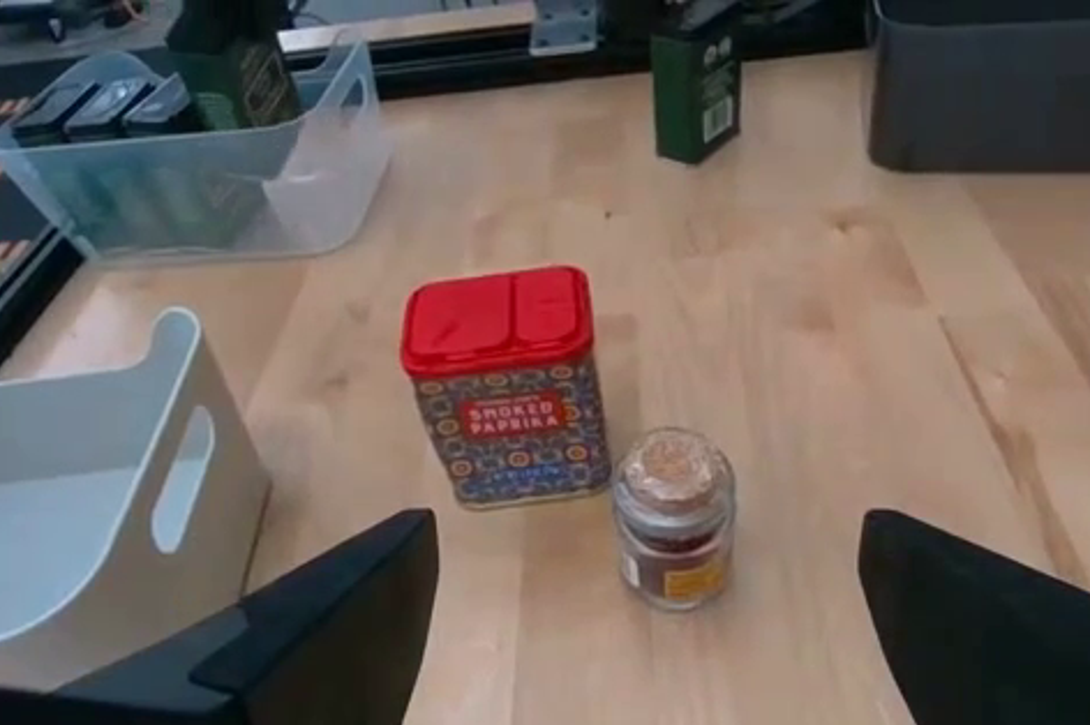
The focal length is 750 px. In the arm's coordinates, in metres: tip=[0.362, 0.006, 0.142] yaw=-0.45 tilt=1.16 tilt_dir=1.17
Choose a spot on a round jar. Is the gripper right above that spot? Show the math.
Round jar: at (675, 504)
Where the gripper would land: below the picture
Error right in the picture ≈ 0.009 m
Error up in the picture ≈ 0.079 m
Picture right, in the arm's axes = (cos(yaw), sin(yaw)) = (cos(-0.45), sin(-0.45)) = (0.900, -0.435)
Picture up, in the arm's axes = (-sin(yaw), cos(yaw)) = (0.435, 0.900)
Move = error right · picture right + error up · picture up = 0.009 · (0.900, -0.435) + 0.079 · (0.435, 0.900) = (0.042, 0.067) m
New position = tip + move = (0.362, 0.006) + (0.042, 0.067) = (0.404, 0.073) m
Length of the move = √(0.042² + 0.067²) = 0.079 m
Lined up (within 0.02 m)? 0.079 ≥ 0.02, so no
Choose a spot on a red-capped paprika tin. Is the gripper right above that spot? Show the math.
Red-capped paprika tin: at (499, 326)
Where the gripper would land: below the picture
Error right in the picture ≈ -0.044 m
Error up in the picture ≈ 0.137 m
Picture right, in the arm's axes = (cos(yaw), sin(yaw)) = (cos(-0.45), sin(-0.45)) = (0.900, -0.435)
Picture up, in the arm's axes = (-sin(yaw), cos(yaw)) = (0.435, 0.900)
Move = error right · picture right + error up · picture up = -0.044 · (0.900, -0.435) + 0.137 · (0.435, 0.900) = (0.020, 0.142) m
New position = tip + move = (0.362, 0.006) + (0.020, 0.142) = (0.382, 0.148) m
Length of the move = √(0.020² + 0.142²) = 0.143 m
Lined up (within 0.02 m)? 0.143 ≥ 0.02, so no
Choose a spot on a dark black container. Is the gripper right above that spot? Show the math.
Dark black container: at (1024, 84)
Where the gripper would land: below the picture
Error right in the picture ≈ 0.211 m
Error up in the picture ≈ 0.329 m
Picture right, in the arm's axes = (cos(yaw), sin(yaw)) = (cos(-0.45), sin(-0.45)) = (0.900, -0.435)
Picture up, in the arm's axes = (-sin(yaw), cos(yaw)) = (0.435, 0.900)
Move = error right · picture right + error up · picture up = 0.211 · (0.900, -0.435) + 0.329 · (0.435, 0.900) = (0.333, 0.204) m
New position = tip + move = (0.362, 0.006) + (0.333, 0.204) = (0.695, 0.210) m
Length of the move = √(0.333² + 0.204²) = 0.391 m
Lined up (within 0.02 m)? 0.391 ≥ 0.02, so no
